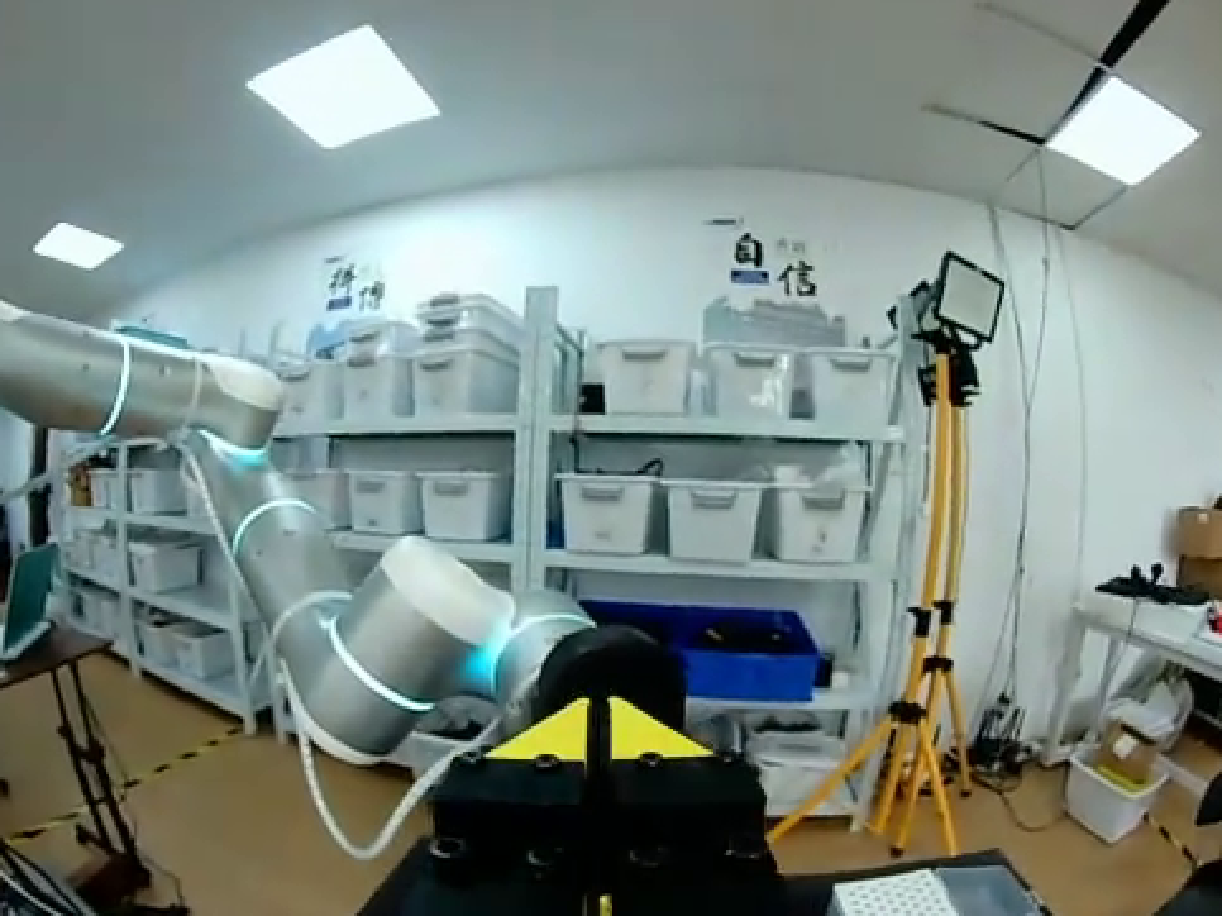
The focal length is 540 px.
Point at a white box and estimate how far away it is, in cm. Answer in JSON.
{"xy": [466, 502], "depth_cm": 173.4}
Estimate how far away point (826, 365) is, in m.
1.481
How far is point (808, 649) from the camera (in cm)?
158.1
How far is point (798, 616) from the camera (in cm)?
192.7
